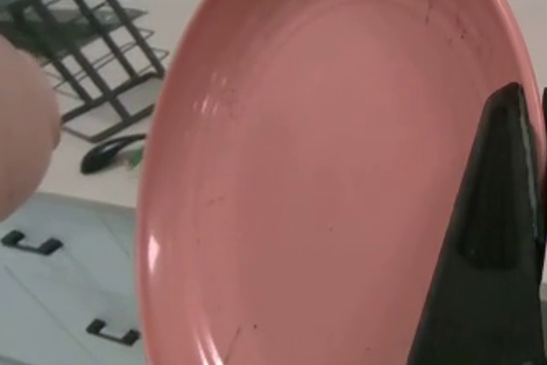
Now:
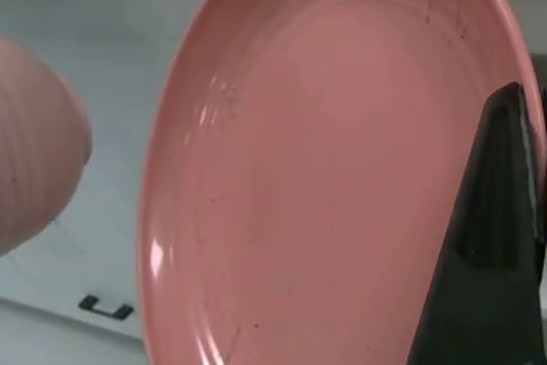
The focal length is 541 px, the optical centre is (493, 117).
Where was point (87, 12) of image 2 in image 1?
hidden
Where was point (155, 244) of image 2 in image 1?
moved
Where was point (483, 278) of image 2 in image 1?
on the gripper
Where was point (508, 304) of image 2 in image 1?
on the gripper
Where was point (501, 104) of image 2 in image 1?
on the gripper
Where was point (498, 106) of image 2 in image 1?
on the gripper
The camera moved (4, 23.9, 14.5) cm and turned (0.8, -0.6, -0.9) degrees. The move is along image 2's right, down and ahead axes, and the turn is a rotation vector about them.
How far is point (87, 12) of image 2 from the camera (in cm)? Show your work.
Same point in image 1: hidden, so can't triangulate
Depth ~ 46.2 cm
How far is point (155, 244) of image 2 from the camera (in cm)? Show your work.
Same point in image 1: it moved, so can't triangulate
Depth ~ 19.5 cm
